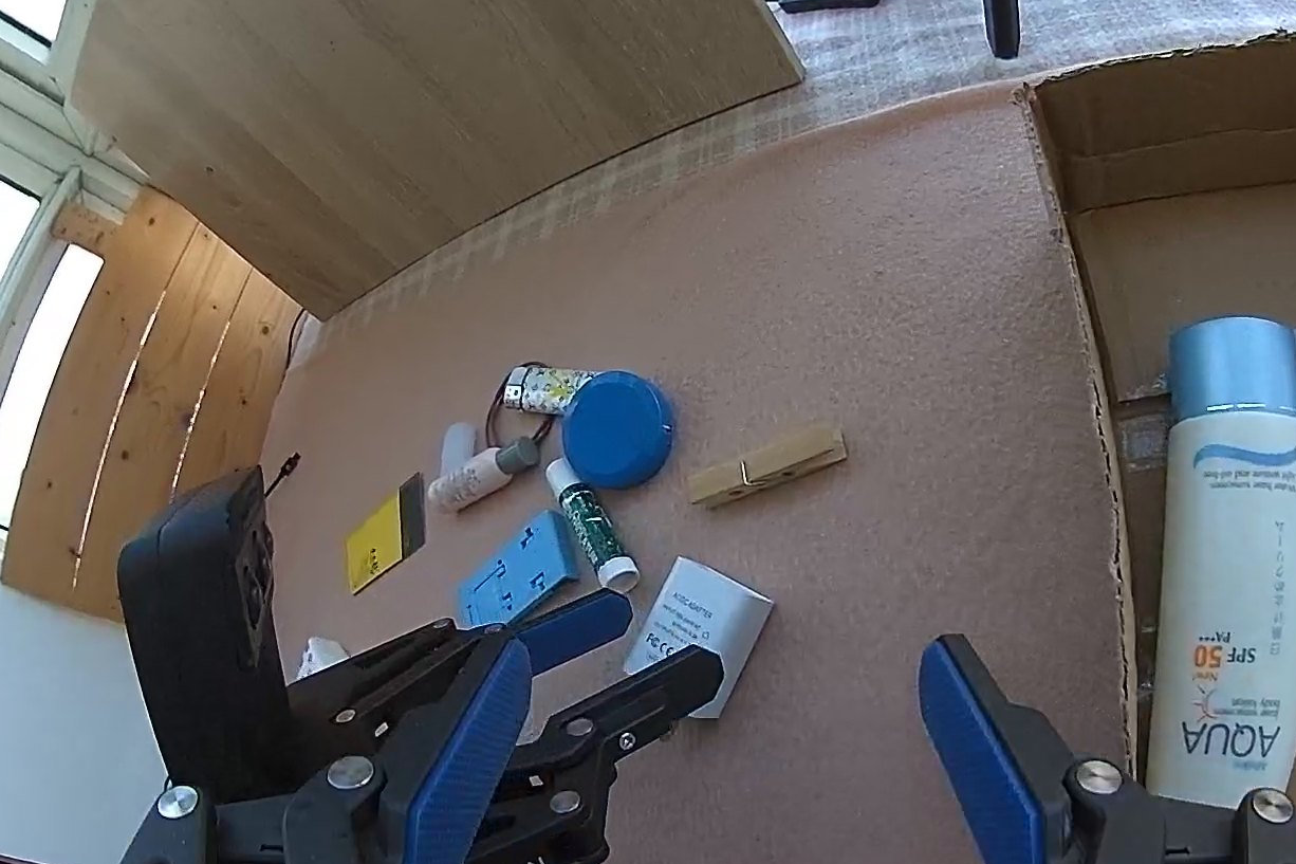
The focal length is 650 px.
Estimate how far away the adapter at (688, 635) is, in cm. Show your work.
Physical size ≈ 3.8 cm
Edges: (647, 615), (746, 665)
Size in the image = √((746 - 647)² + (665 - 615)²) = 111 px
Depth = focal length · physical size / size in the image = 650 · 3.8 / 111 = 22.3 cm
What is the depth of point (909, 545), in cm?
20.6
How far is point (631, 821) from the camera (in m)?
0.225
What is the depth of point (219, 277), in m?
0.547
